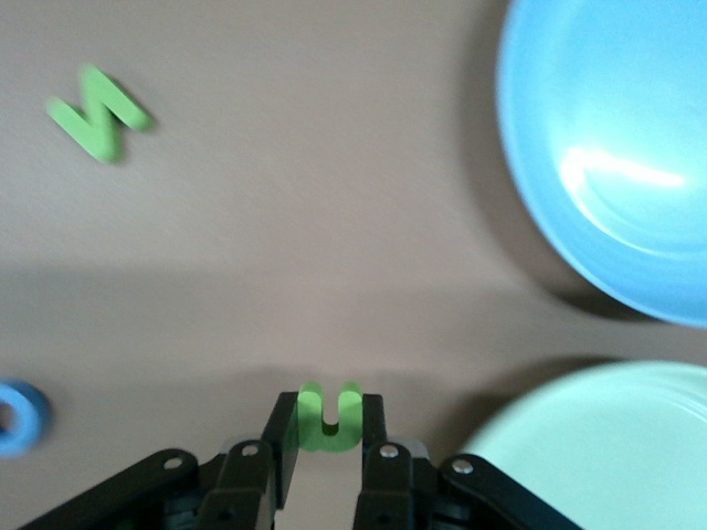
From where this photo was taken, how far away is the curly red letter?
Curly red letter not visible

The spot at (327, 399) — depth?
Roughly 20.3 cm

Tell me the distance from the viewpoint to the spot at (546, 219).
Roughly 18.2 cm

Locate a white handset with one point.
No white handset in view

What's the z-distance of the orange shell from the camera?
Not in this picture

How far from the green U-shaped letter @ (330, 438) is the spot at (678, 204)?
Roughly 18.5 cm

